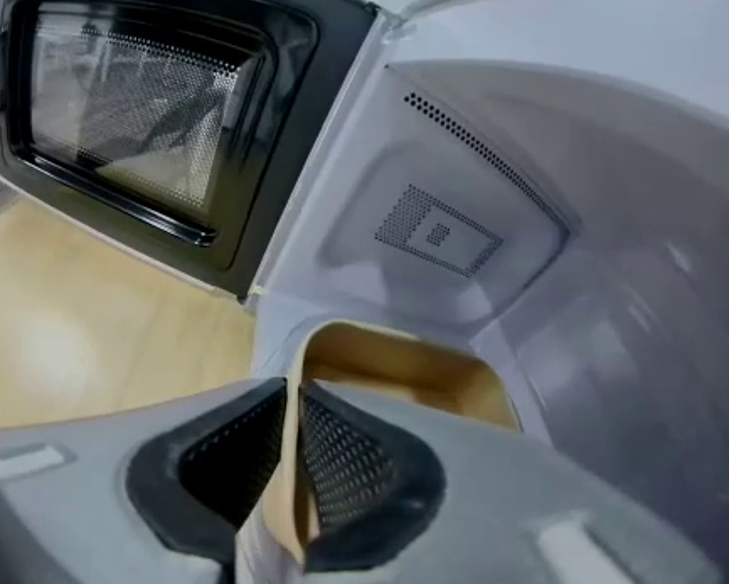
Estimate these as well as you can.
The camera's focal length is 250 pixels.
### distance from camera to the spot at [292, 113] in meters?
The spot at [292, 113] sits about 0.133 meters away.

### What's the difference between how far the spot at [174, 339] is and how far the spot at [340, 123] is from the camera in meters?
0.035 meters farther.

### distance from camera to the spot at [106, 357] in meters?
It's about 0.126 meters away.

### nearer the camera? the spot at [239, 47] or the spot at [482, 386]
Pretty sure it's the spot at [239, 47].

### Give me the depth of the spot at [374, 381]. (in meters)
About 0.164 meters from the camera.

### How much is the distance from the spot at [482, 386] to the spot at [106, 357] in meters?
Just about 0.276 meters.

